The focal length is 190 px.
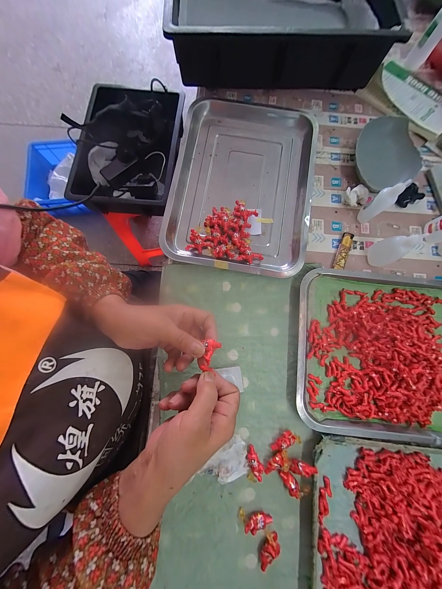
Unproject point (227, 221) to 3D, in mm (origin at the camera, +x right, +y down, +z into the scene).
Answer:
(11, -132, 345)

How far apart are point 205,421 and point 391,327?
1.086 feet

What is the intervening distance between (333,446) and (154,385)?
29.8cm

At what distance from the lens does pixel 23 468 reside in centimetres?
16.2

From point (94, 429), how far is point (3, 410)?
3.66 inches

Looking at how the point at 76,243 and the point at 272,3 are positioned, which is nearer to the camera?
the point at 76,243

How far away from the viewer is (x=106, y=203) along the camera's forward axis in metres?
0.595

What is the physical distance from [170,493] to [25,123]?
213.1cm

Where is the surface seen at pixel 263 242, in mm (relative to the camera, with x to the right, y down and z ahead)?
(81, -99, 366)

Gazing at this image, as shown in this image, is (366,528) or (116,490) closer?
(116,490)

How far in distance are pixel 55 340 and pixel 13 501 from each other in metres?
0.129

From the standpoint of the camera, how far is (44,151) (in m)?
1.147

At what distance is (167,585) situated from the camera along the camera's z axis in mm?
271

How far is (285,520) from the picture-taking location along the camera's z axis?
0.289m

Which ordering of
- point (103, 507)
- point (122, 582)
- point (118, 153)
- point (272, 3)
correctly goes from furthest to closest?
point (118, 153)
point (272, 3)
point (103, 507)
point (122, 582)

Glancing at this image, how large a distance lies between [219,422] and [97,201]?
26.85 inches

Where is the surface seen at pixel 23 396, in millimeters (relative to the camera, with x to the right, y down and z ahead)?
(-184, 95, 179)

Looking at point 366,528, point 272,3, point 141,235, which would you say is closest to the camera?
point 366,528

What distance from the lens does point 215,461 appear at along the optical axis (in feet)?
0.982

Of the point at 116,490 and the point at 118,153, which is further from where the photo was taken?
the point at 118,153

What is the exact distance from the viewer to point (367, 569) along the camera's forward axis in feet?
0.883

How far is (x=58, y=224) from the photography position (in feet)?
1.011

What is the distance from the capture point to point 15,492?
6.00 inches
